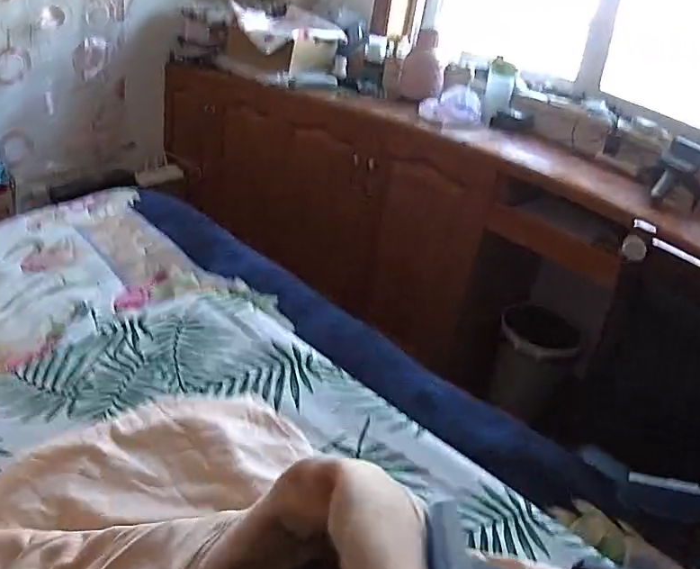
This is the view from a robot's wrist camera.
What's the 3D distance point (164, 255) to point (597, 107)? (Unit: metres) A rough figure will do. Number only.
1.2

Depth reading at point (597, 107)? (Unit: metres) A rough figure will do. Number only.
1.5

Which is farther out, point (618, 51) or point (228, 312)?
point (618, 51)

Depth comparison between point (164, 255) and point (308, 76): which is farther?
point (308, 76)

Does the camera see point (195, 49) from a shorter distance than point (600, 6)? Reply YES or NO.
NO

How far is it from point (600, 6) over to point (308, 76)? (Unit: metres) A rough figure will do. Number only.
0.9

